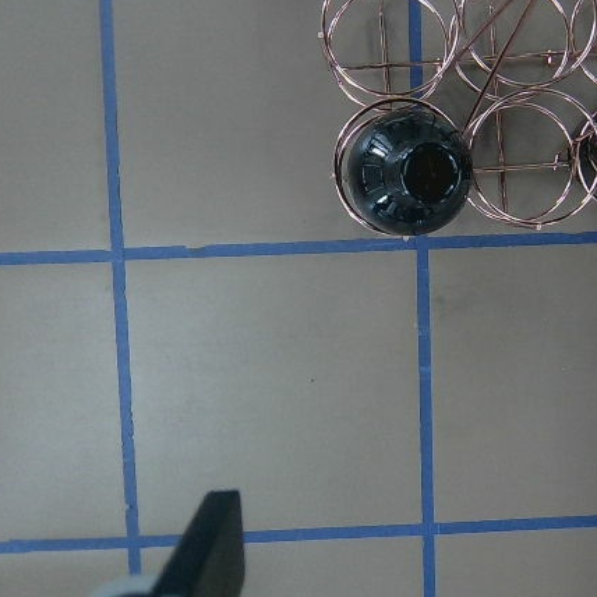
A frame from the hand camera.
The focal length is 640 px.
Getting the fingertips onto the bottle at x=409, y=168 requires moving 0.3 cm to the left, 8.7 cm up and 11.4 cm forward.
